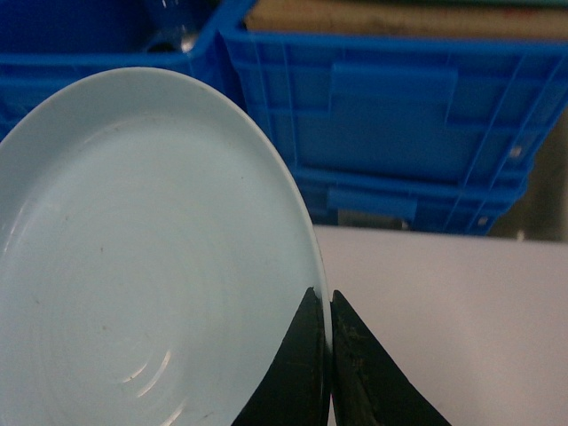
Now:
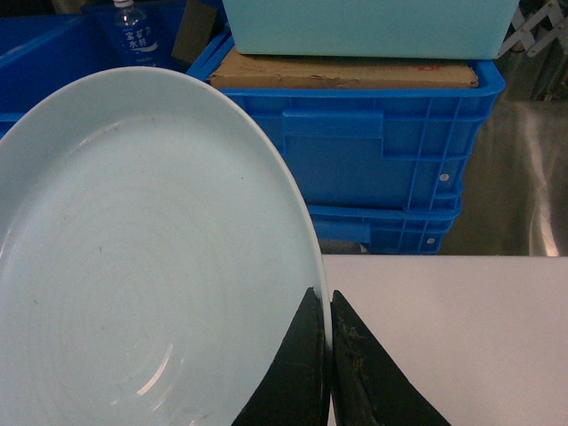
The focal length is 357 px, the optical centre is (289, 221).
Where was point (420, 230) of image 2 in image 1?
[473, 209]
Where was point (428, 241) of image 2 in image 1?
[479, 221]
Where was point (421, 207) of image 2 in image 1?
[480, 183]
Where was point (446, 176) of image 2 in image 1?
[518, 150]
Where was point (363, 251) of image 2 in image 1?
[404, 227]
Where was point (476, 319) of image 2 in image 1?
[531, 315]
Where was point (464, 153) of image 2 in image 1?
[548, 124]
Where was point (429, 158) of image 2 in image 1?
[502, 129]
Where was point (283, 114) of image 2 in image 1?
[333, 67]
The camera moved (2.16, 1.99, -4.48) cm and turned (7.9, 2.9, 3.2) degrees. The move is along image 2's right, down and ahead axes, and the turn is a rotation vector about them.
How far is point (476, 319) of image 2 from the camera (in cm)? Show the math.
In image 1: (531, 315)
Lens distortion: small
Corrected for the turn = (531, 315) rotated by (-7.9, -2.9, -3.2) degrees = (522, 352)
Shift in x = 522 - 476 = 46 px
Pixels from centre = 522 - 289 = 233 px
Depth = (focal length * move right - pixels from centre * move ahead) / shift = (357 * 2.16 - 233 * (-4.48)) / 46 = (771.12 - (-1043.84)) / 46 = 1814.96 / 46 = 39.5 cm
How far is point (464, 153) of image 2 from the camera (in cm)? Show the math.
In image 1: (548, 124)
Lens distortion: small
Corrected for the turn = (548, 124) rotated by (-7.9, -2.9, -3.2) degrees = (510, 165)
Shift in x = 510 - 464 = 46 px
Pixels from centre = 510 - 289 = 221 px
Depth = (focal length * move right - pixels from centre * move ahead) / shift = (357 * 2.16 - 221 * (-4.48)) / 46 = (771.12 - (-990.08)) / 46 = 1761.2 / 46 = 38.3 cm
